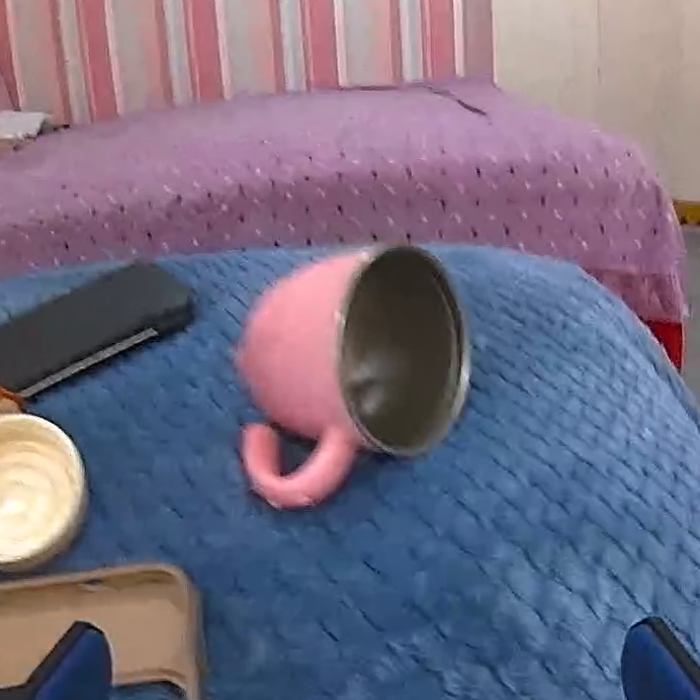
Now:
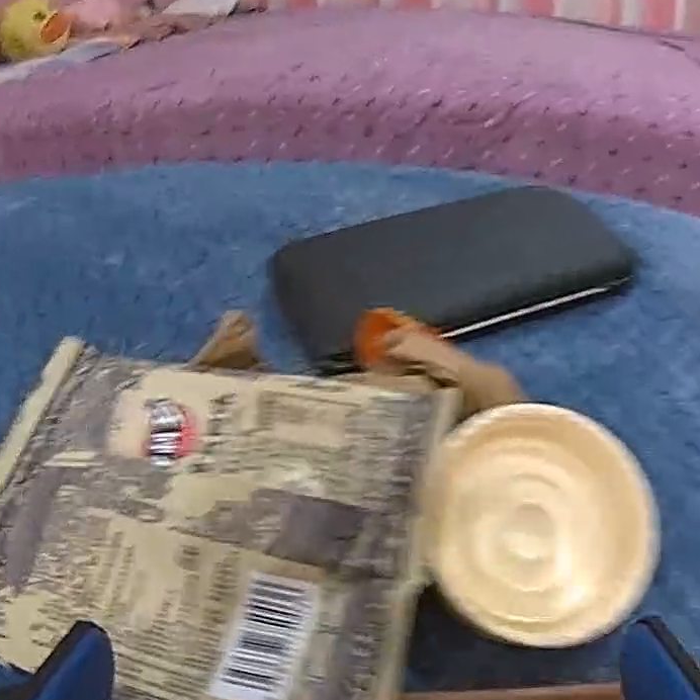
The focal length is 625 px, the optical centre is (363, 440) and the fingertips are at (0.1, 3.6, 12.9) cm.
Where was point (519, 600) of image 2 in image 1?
[0, 538]
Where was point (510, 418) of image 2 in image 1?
out of view
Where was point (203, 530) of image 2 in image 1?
out of view
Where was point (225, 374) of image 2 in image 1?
out of view
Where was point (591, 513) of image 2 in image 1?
[48, 480]
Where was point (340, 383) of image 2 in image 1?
out of view
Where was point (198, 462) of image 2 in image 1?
out of view
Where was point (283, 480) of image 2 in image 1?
out of view
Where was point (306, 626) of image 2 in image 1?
out of view
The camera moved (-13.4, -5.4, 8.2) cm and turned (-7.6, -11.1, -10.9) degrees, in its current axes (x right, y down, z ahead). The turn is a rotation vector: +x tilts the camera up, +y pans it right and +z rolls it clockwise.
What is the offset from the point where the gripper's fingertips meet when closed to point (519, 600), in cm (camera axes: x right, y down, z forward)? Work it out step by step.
Same point in image 1: (0, 538)
Lens distortion: too large to triangulate
Estimated depth ≈ 14.2 cm
Right of the camera ≈ 3.7 cm
Down from the camera ≈ 3.8 cm
Offset = (right, down, depth) - fingertips = (3.7, 3.8, 14.2) - (0.1, 3.6, 12.9) = (3.6, 0.2, 1.3) cm
Between the fingers? maybe
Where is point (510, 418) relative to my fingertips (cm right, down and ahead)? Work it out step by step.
Same point in image 1: out of view, so can't triangulate
Estimated depth ≈ 15.6 cm
Right of the camera = (x - centre x) × depth / focal length = (510 - 363) × 15.6 / 625 = 3.7 cm
Down from the camera = (y - centre y) × depth / focal length = (418 - 440) × 15.6 / 625 = -0.5 cm
Offset = (right, down, depth) - fingertips = (3.7, -0.5, 15.6) - (0.1, 3.6, 12.9) = (3.6, -4.1, 2.7) cm
Between the fingers? no
